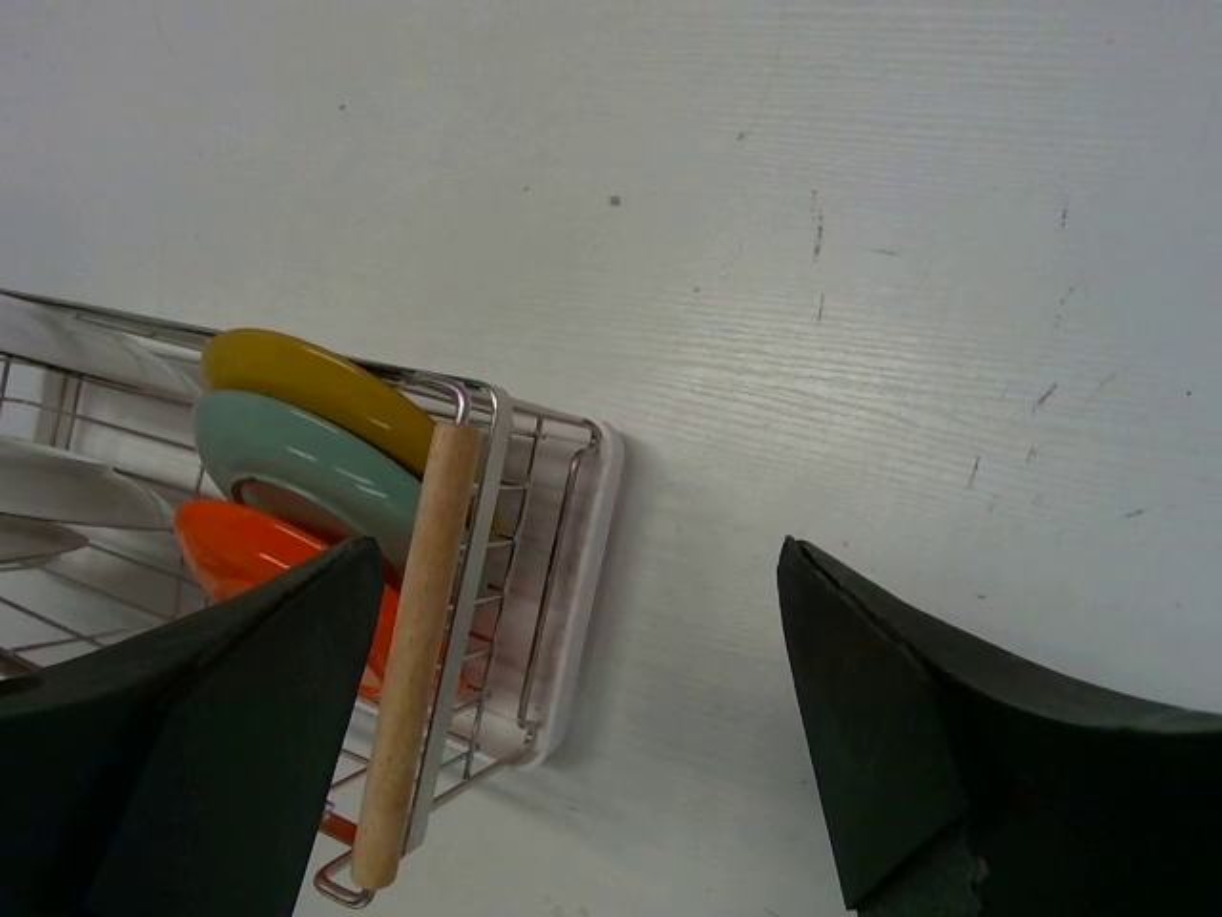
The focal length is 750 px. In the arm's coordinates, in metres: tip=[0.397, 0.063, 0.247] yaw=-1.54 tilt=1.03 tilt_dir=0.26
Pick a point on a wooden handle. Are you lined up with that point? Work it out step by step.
Wooden handle: at (455, 444)
Where the gripper would land if lowered straight down: (771, 549)
Offset right in the image ≈ -0.064 m
Offset up in the image ≈ 0.031 m
Image right, in the arm's axes = (cos(yaw), sin(yaw)) = (cos(-1.54), sin(-1.54)) = (0.031, -1.000)
Image up, in the arm's axes = (-sin(yaw), cos(yaw)) = (1.000, 0.031)
Move = offset right · image right + offset up · image up = -0.064 · (0.031, -1.000) + 0.031 · (1.000, 0.031) = (0.029, 0.065) m
New position = tip + move = (0.397, 0.063) + (0.029, 0.065) = (0.426, 0.128) m
Length of the move = √(0.029² + 0.065²) = 0.071 m
Lined up (within 0.02 m)? 0.071 ≥ 0.02, so no
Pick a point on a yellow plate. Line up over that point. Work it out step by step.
Yellow plate: at (273, 363)
Where the gripper would land if lowered straight down: (771, 549)
Offset right in the image ≈ -0.161 m
Offset up in the image ≈ 0.069 m
Image right, in the arm's axes = (cos(yaw), sin(yaw)) = (cos(-1.54), sin(-1.54)) = (0.031, -1.000)
Image up, in the arm's axes = (-sin(yaw), cos(yaw)) = (1.000, 0.031)
Move = offset right · image right + offset up · image up = -0.161 · (0.031, -1.000) + 0.069 · (1.000, 0.031) = (0.064, 0.163) m
New position = tip + move = (0.397, 0.063) + (0.064, 0.163) = (0.461, 0.226) m
Length of the move = √(0.064² + 0.163²) = 0.175 m
Already lined up (within 0.02 m)? 0.175 ≥ 0.02, so no
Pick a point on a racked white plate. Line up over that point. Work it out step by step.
Racked white plate: at (31, 543)
Where the gripper would land if lowered straight down: (771, 549)
Offset right in the image ≈ -0.324 m
Offset up in the image ≈ 0.000 m
Image right, in the arm's axes = (cos(yaw), sin(yaw)) = (cos(-1.54), sin(-1.54)) = (0.031, -1.000)
Image up, in the arm's axes = (-sin(yaw), cos(yaw)) = (1.000, 0.031)
Move = offset right · image right + offset up · image up = -0.324 · (0.031, -1.000) + 0.000 · (1.000, 0.031) = (-0.010, 0.324) m
New position = tip + move = (0.397, 0.063) + (-0.010, 0.324) = (0.387, 0.387) m
Length of the move = √((-0.010)² + 0.324²) = 0.324 m
Already lined up (within 0.02 m)? 0.324 ≥ 0.02, so no
